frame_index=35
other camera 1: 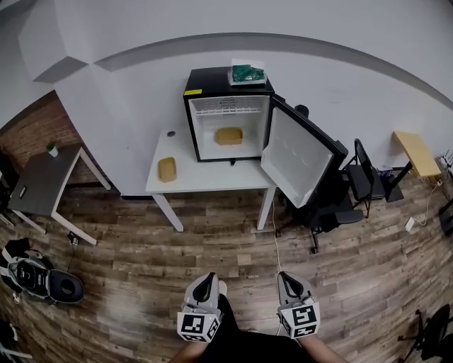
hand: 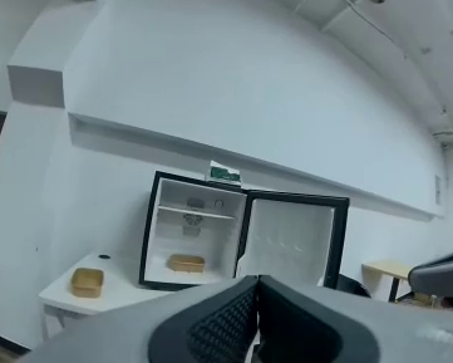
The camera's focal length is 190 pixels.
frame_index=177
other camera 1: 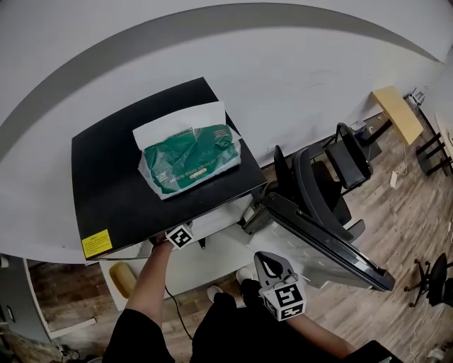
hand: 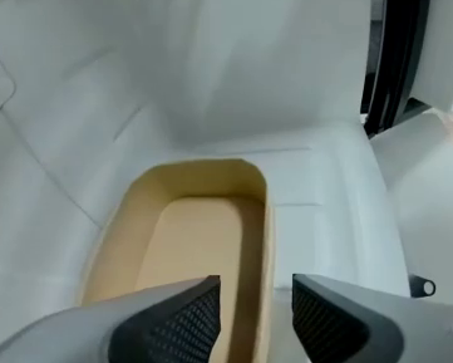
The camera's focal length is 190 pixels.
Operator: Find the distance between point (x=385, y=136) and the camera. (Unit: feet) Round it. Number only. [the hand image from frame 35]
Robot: 6
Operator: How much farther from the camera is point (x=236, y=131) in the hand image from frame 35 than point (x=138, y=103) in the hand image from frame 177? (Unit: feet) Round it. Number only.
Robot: 3
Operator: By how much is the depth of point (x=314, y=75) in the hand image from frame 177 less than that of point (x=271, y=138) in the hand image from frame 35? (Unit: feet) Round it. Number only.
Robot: 4
